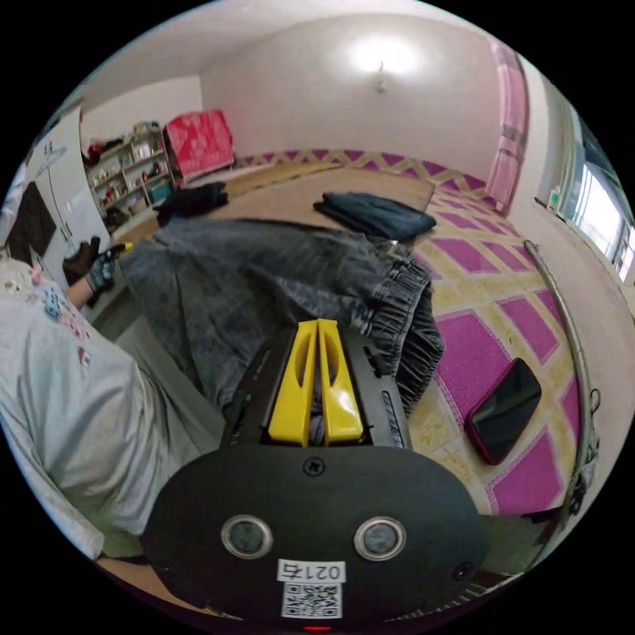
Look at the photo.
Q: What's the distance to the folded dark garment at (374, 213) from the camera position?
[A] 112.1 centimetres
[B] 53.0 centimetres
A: B
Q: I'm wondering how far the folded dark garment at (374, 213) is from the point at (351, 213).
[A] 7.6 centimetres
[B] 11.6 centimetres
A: A
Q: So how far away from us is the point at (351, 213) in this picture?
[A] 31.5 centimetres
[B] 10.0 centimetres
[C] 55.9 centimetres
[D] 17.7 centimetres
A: C
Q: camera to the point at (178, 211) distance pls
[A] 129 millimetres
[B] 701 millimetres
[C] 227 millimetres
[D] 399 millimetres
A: B
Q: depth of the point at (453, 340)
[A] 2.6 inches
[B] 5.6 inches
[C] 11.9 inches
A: C
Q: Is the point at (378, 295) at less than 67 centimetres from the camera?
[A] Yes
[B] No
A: A
